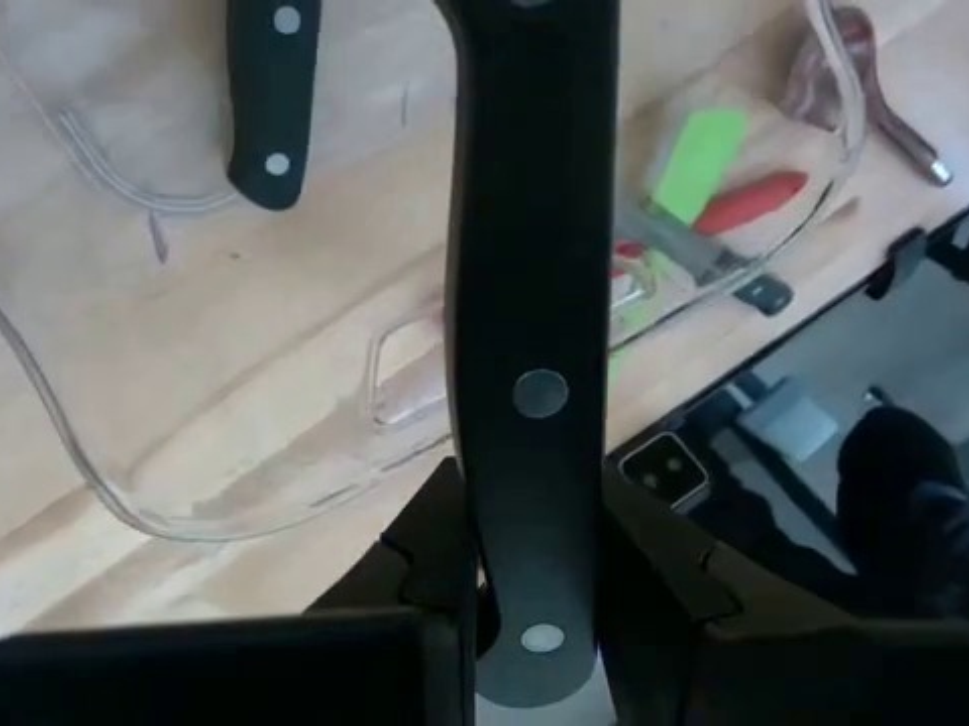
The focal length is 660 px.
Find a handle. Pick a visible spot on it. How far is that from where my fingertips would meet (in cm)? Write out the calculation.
Where the fingertips would meet: pixel (528, 484), depth ≈ 11.0 cm
Handle: pixel (271, 43), depth ≈ 14.9 cm
Forward = object depth − fingertip depth = 14.9 − 11.0 = 3.9 cm
Right of the fingertips ≈ -5.5 cm
Down from the fingertips ≈ -9.4 cm
Distance = √(forward² + right² + down²) = √(3.9² + (-5.5)² + (-9.4)²) = 11.6 cm
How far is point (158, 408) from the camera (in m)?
0.226
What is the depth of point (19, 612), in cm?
26.2
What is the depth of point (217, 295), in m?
0.208
